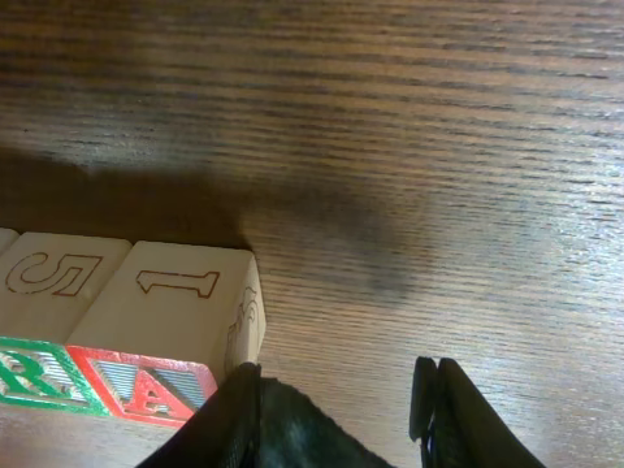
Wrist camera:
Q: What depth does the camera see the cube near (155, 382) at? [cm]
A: 8.1 cm
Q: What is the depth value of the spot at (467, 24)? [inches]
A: 2.5 in
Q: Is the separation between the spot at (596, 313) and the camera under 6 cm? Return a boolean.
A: False
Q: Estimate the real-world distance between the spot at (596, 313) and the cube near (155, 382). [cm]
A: 9.9 cm
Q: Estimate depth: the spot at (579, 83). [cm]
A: 6.6 cm
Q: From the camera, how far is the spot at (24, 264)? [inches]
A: 3.7 in
